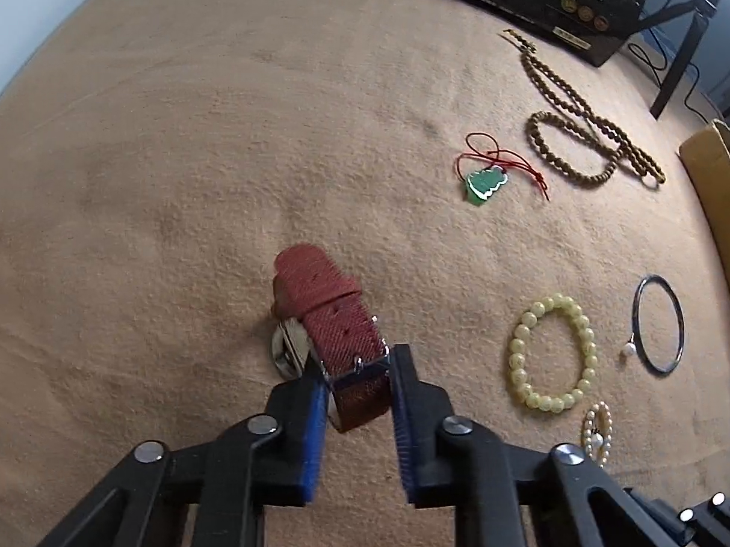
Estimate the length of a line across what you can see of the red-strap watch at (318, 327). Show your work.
Physical span ≈ 6.0 cm
Endpoints: (284, 251), (363, 424)
Span in the image = √((363 - 284)² + (424 - 251)²) = 190 px
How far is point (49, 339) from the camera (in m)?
0.120
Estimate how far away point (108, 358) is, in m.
0.125
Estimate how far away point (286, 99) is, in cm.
18.6
